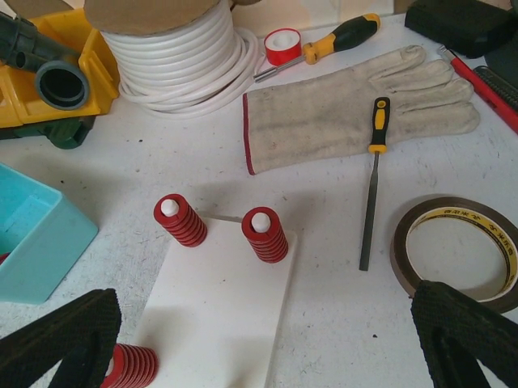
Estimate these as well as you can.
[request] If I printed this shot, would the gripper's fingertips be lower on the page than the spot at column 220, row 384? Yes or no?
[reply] No.
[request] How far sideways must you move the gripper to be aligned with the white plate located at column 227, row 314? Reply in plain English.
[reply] Just about 1.1 in to the left.
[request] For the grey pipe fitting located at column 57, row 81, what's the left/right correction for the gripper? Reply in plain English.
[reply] Just about 10.0 in to the left.
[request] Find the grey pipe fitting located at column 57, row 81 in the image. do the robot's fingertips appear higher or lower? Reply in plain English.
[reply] In the image, the robot's fingertips appear lower than the grey pipe fitting located at column 57, row 81.
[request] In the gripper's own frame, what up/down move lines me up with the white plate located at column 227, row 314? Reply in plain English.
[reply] Move 5.4 in down.
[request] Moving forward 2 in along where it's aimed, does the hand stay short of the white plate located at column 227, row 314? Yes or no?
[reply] yes
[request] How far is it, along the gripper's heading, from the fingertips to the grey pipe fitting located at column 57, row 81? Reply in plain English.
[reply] 13.0 in or so.
